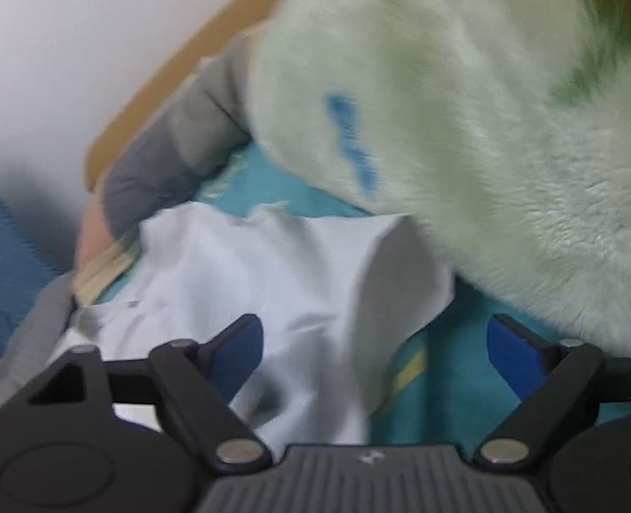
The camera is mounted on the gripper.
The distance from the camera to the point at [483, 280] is 6.9 inches.
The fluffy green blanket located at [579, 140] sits 3.8 inches from the camera.
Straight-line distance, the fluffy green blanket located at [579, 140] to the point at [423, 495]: 3.6 inches.
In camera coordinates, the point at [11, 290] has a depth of 40.6 inches.
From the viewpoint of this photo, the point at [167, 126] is 23.6 inches away.
